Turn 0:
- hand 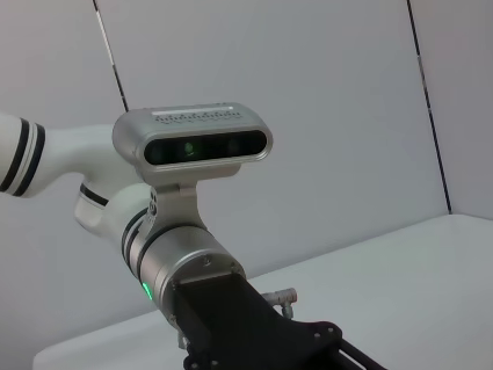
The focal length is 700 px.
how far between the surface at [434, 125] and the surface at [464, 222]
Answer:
approximately 14.3 cm
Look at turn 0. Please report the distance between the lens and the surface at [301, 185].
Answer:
approximately 94.3 cm
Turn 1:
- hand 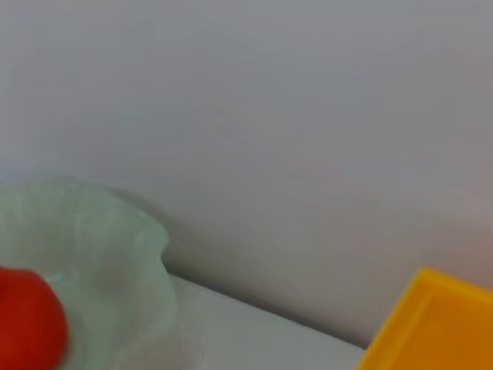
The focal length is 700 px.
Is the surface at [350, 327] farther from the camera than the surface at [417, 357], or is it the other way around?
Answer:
the surface at [350, 327]
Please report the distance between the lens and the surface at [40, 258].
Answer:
approximately 48.6 cm
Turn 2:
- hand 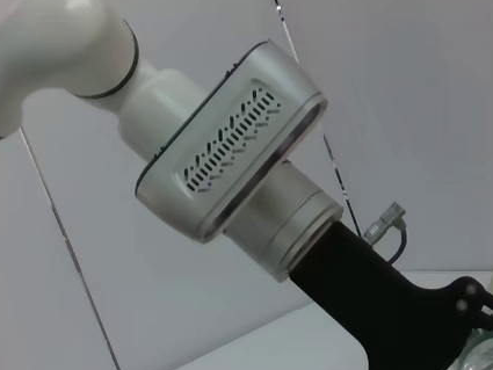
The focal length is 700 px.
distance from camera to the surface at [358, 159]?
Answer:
approximately 99.3 cm
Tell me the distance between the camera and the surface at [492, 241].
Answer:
approximately 81.8 cm
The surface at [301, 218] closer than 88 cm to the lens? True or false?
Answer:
true
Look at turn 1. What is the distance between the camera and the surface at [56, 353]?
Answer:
approximately 42.0 cm
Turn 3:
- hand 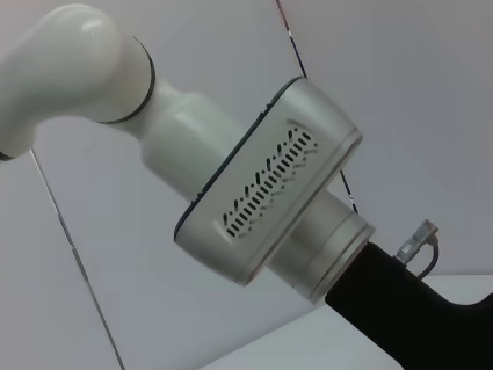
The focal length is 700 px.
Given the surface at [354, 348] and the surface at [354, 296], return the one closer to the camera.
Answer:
the surface at [354, 296]
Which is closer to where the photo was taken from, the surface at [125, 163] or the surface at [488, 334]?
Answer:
the surface at [488, 334]
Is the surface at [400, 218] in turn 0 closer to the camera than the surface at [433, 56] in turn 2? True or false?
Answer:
false
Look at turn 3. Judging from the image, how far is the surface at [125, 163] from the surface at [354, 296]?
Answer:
approximately 59.2 cm
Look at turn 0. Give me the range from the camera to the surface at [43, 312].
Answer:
approximately 87.5 cm
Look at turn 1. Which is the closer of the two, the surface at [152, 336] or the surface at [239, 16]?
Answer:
the surface at [239, 16]
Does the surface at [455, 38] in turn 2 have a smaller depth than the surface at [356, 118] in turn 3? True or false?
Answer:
true
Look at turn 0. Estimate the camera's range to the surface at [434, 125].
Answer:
approximately 97.7 cm
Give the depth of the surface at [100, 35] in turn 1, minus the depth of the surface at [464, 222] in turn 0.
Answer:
-52.8 cm
